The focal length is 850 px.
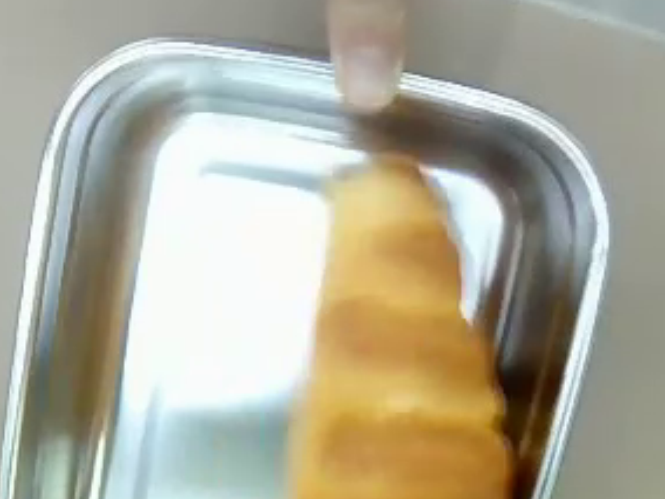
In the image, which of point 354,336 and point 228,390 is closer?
point 354,336

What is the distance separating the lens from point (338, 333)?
18.4 centimetres

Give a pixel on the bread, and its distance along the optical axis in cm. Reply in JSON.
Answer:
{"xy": [392, 446], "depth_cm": 17.5}

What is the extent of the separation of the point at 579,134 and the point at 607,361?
6.7 cm

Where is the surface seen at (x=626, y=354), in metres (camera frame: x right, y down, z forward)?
(0.089, 0.029, 0.244)

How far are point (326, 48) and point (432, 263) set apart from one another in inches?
3.13

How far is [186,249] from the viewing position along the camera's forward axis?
238mm

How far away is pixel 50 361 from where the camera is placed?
198 mm

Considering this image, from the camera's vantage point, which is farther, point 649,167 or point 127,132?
point 649,167

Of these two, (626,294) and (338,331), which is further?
(626,294)

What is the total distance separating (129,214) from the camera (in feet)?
0.75

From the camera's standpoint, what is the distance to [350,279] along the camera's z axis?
0.19 m

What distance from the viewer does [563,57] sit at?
23.8cm

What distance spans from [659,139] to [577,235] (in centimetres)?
6.8

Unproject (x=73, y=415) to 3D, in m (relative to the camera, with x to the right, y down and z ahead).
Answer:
(-0.071, 0.045, 0.221)

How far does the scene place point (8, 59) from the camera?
0.23m

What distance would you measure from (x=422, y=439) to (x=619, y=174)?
0.11m

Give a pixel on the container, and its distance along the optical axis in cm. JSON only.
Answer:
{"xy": [69, 399], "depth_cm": 21.6}

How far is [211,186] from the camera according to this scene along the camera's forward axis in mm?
236
